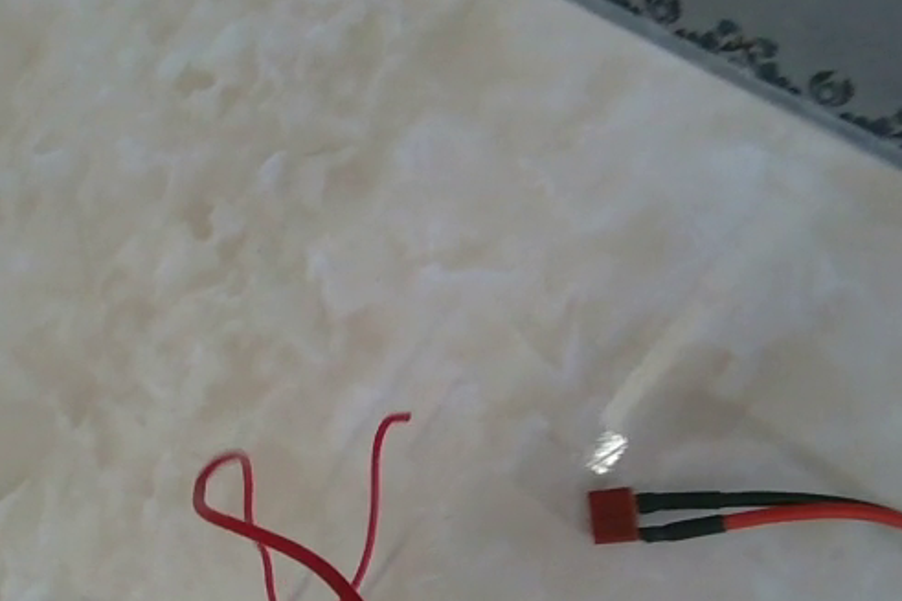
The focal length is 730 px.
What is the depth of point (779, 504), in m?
0.173
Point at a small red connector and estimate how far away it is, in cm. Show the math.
Pixel: (614, 504)
Edges: (611, 490), (616, 543)
Apparent span = sqrt((616 - 611)^2 + (543 - 490)^2) = 53 px
Physical span ≈ 1.3 cm
Distance from the camera = focal length * physical span / apparent span = 730 * 1.3 / 53 = 17.9 cm
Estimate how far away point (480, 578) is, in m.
0.188
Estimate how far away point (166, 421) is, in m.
0.215
